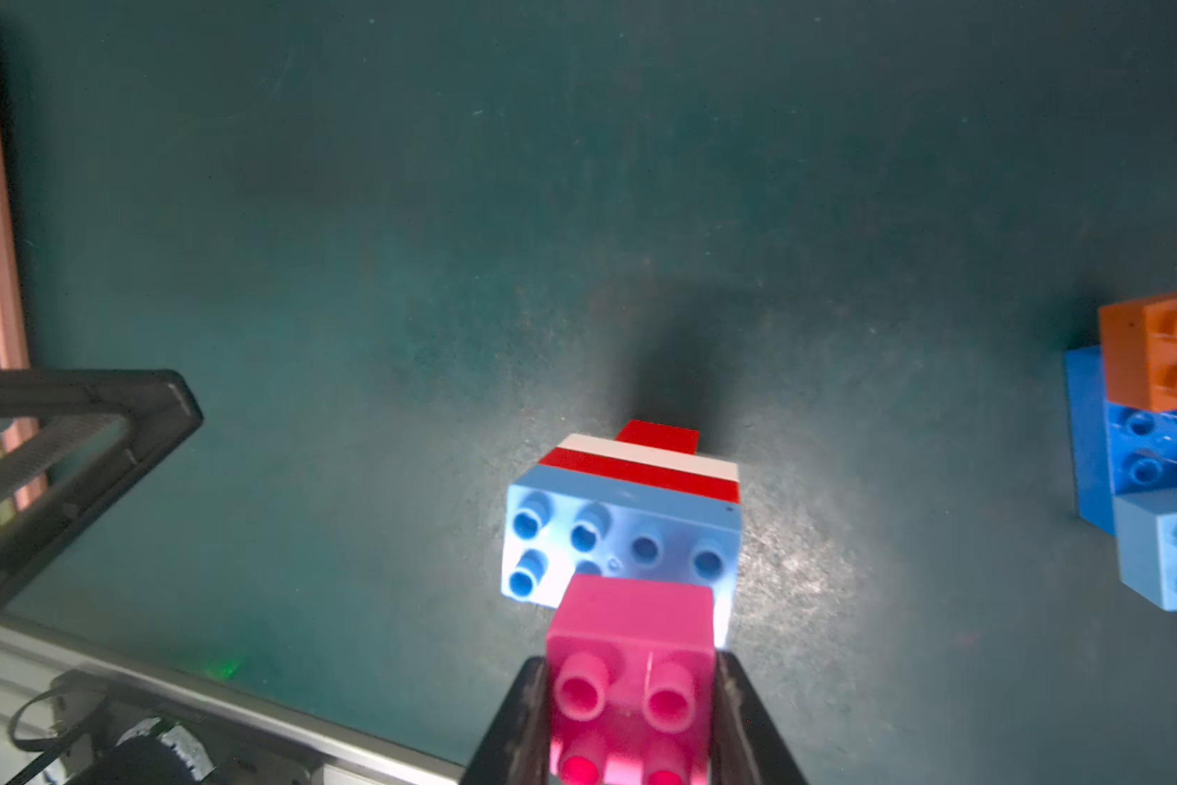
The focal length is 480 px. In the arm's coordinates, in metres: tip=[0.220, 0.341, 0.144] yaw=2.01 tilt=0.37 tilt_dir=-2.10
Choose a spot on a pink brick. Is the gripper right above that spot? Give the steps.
Pink brick: at (630, 632)
Spot straight below the gripper: (614, 690)
Gap right in the picture ~ 0.005 m
Gap up in the picture ~ 0.017 m
Picture right, in the arm's axes = (cos(yaw), sin(yaw)) = (cos(2.01), sin(2.01)) = (-0.425, 0.905)
Picture up, in the arm's axes = (-sin(yaw), cos(yaw)) = (-0.905, -0.425)
Move = gap right * picture right + gap up * picture up = 0.005 * (-0.425, 0.905) + 0.017 * (-0.905, -0.425) = (-0.018, -0.003) m
Target = tip + move = (0.220, 0.341) + (-0.018, -0.003) = (0.202, 0.338) m
Distance to move = sqrt((-0.018)**2 + (-0.003)**2) = 0.018 m
Lined up (within 0.02 m)? 0.018 < 0.02, so yes
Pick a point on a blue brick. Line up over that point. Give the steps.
Blue brick: at (1156, 449)
Spot straight below the gripper: (614, 690)
Gap right in the picture ~ 0.167 m
Gap up in the picture ~ 0.030 m
Picture right, in the arm's axes = (cos(yaw), sin(yaw)) = (cos(2.01), sin(2.01)) = (-0.425, 0.905)
Picture up, in the arm's axes = (-sin(yaw), cos(yaw)) = (-0.905, -0.425)
Move = gap right * picture right + gap up * picture up = 0.167 * (-0.425, 0.905) + 0.030 * (-0.905, -0.425) = (-0.098, 0.138) m
Target = tip + move = (0.220, 0.341) + (-0.098, 0.138) = (0.122, 0.479) m
Distance to move = sqrt((-0.098)**2 + 0.138**2) = 0.169 m
Already lined up (within 0.02 m)? 0.169 >= 0.02, so no
